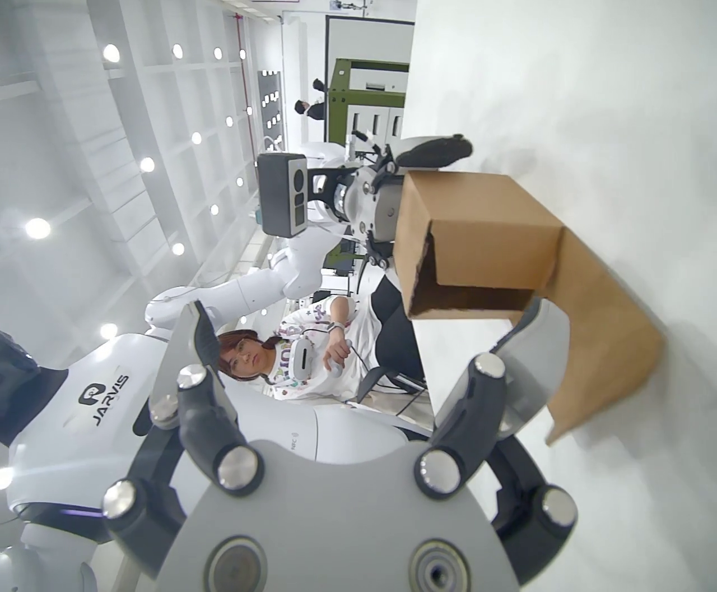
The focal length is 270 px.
Camera-to-pixel x=116, y=31 range?
Options: 131.3 cm | 221.3 cm | 373.0 cm | 77.9 cm
373.0 cm
Would you say pixel x=195, y=198 is behind the carton at x=475, y=236, depth-wise, from the camera's view?
Options: Yes | No
Yes
how far away is pixel x=474, y=189 from the camera in this shot
Options: 27.4 cm | 17.8 cm
17.8 cm
closer one? pixel x=518, y=176 / pixel x=408, y=528
Options: pixel x=408, y=528 | pixel x=518, y=176
pixel x=408, y=528
Camera-to-pixel x=243, y=75 range?
Options: 1186.6 cm | 666.1 cm
666.1 cm
the depth at pixel x=419, y=132?
Options: 78.2 cm | 43.6 cm
43.6 cm
Calculate the distance from the carton at x=475, y=236 to pixel x=419, y=132.
Options: 69.7 cm | 19.5 cm | 36.9 cm
36.9 cm
